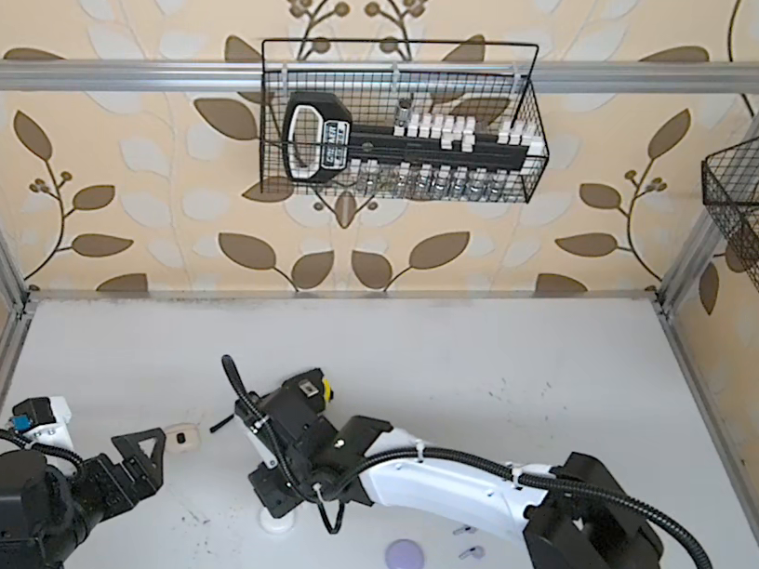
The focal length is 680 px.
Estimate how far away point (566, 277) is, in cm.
123.8
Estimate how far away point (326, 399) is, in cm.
105.4
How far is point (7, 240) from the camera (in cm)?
117.7
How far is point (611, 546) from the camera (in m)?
0.55
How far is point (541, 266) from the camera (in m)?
1.20
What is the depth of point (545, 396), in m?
1.09
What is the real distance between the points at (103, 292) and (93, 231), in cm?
13.2
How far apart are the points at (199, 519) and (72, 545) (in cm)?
32.3
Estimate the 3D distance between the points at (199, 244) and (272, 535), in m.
0.52
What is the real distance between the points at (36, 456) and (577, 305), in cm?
97.4
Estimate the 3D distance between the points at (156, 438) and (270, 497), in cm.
15.8
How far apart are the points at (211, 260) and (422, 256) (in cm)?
37.0
